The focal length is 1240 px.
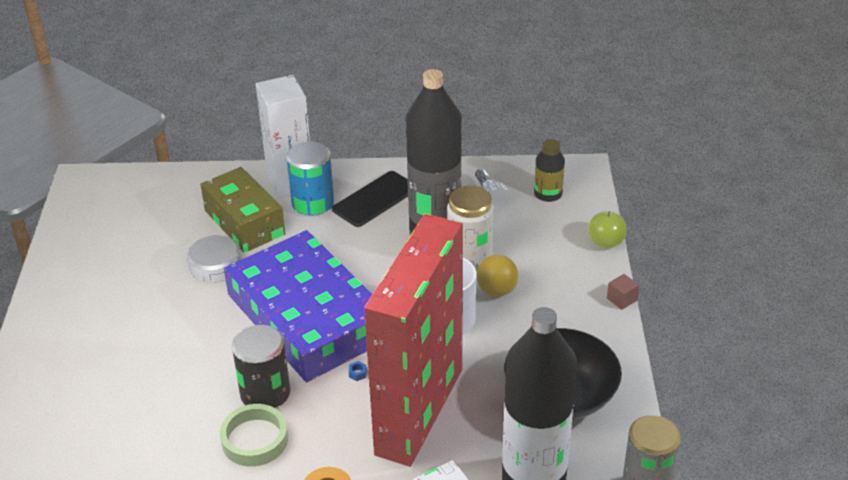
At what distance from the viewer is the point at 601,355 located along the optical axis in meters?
1.820

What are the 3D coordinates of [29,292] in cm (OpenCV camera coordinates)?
(-63.4, 8.4, 199.9)

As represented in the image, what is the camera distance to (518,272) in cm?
196.0

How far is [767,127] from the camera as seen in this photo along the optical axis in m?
3.415

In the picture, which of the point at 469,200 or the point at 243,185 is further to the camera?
the point at 243,185

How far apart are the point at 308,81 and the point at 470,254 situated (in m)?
1.757

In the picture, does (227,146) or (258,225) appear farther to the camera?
(227,146)

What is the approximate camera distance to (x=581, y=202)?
2148 millimetres

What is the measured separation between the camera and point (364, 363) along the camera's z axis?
1868mm

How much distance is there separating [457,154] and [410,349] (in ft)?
1.567

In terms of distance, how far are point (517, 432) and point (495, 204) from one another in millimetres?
621

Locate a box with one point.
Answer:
(281, 126)

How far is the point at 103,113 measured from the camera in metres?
2.716

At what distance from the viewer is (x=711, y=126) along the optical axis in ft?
11.229

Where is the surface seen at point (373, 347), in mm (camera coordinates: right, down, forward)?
(-64, 137, 1587)

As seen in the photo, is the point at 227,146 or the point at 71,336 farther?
the point at 227,146

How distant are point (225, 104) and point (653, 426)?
2.209 m

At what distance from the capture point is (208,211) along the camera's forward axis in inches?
83.88
